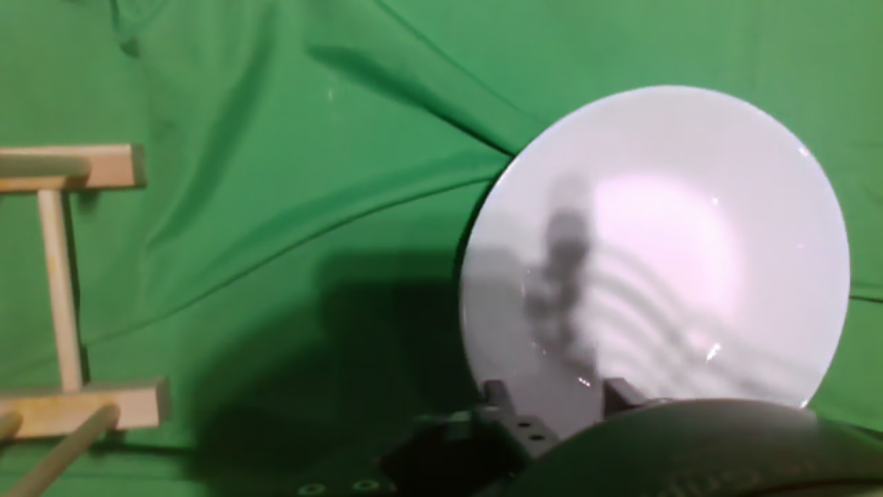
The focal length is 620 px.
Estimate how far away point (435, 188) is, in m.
0.318
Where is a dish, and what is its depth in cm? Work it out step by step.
Pixel: (654, 275)
Endpoints: (461, 280), (844, 231)
Size in pixels = sqrt((844 - 461)^2 + (280 - 231)^2) = 386 px
Physical size ≈ 20.2 cm
Distance from the camera = focal length * physical size / size in pixels = 620 * 20.2 / 386 = 32.4 cm
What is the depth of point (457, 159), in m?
0.317
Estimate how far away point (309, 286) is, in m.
0.315
